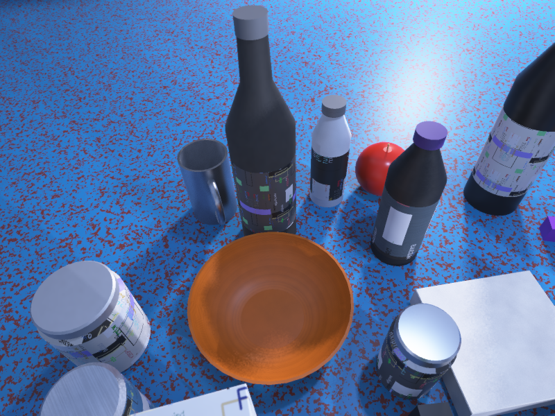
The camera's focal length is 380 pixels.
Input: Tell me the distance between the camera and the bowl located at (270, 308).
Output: ~0.463 m
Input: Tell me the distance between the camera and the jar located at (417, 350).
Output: ~0.322 m
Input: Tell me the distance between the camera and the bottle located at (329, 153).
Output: ~0.493 m
